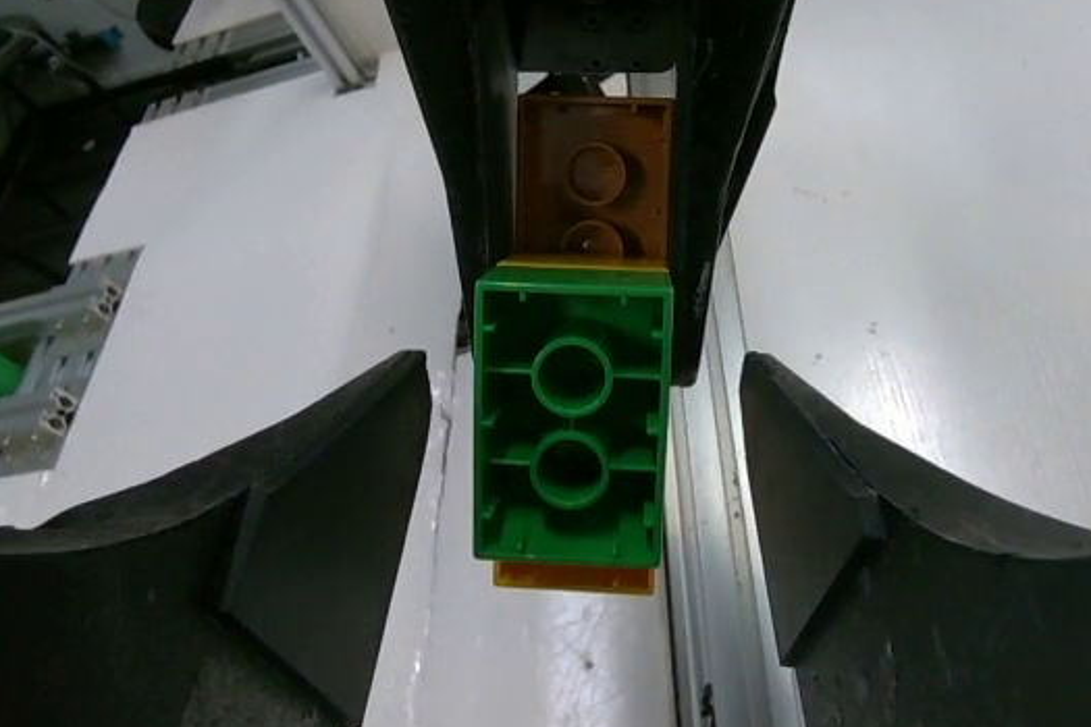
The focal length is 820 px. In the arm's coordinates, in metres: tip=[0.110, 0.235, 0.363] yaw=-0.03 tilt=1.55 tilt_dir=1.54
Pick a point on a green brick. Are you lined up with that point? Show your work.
Green brick: pixel (570, 352)
Spot straight below the gripper: (582, 368)
Error right in the picture ≈ 0.003 m
Error up in the picture ≈ -0.007 m
Picture right, in the arm's axes = (cos(yaw), sin(yaw)) = (cos(-0.03), sin(-0.03)) = (1.000, -0.030)
Picture up, in the arm's axes = (-sin(yaw), cos(yaw)) = (0.030, 1.000)
Move = error right × picture right + error up × picture up = 0.003 × (1.000, -0.030) + (-0.007) × (0.030, 1.000) = (0.003, -0.007) m
New position = tip + move = (0.110, 0.235) + (0.003, -0.007) = (0.113, 0.228) m
Length of the move = √(0.003² + (-0.007)²) = 0.008 m
Lined up (within 0.02 m)? 0.008 < 0.02, so yes
